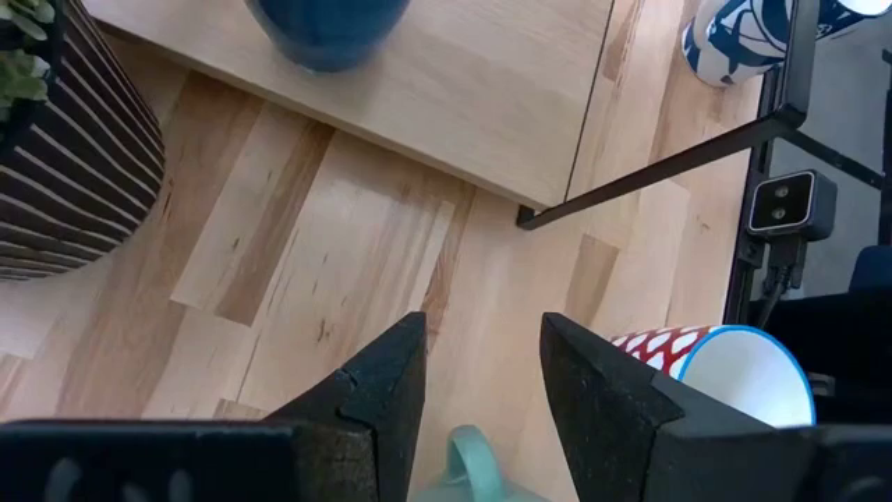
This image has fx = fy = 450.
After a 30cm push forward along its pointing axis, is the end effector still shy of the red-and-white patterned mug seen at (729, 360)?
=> No.
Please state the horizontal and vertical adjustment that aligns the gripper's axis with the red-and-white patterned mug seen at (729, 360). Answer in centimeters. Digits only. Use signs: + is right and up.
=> (13.8, -7.8)
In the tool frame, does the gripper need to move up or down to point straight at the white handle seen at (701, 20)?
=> up
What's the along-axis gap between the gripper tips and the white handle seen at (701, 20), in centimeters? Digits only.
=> 29.7
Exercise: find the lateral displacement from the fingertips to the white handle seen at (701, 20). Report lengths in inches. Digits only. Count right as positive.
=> 7.4
